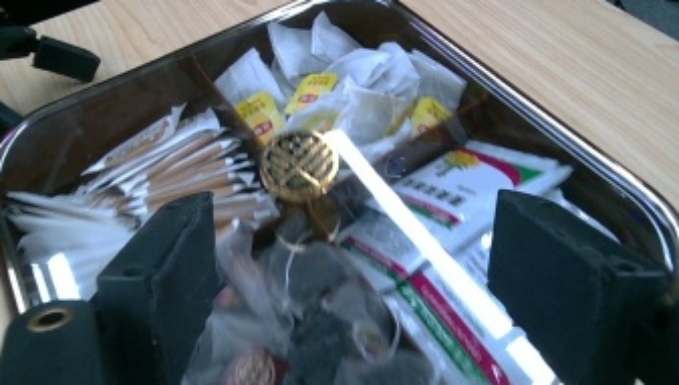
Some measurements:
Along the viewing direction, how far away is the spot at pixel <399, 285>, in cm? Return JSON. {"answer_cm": 19.1}
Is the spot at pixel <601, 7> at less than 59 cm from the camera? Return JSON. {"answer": true}
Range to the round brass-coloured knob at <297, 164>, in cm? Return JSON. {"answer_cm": 17.8}
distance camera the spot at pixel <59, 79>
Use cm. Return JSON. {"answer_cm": 33.3}
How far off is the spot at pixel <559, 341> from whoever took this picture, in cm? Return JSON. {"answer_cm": 7.8}
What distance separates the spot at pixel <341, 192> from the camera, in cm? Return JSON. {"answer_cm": 21.8}
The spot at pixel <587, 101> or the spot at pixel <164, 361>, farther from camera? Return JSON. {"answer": "spot at pixel <587, 101>"}
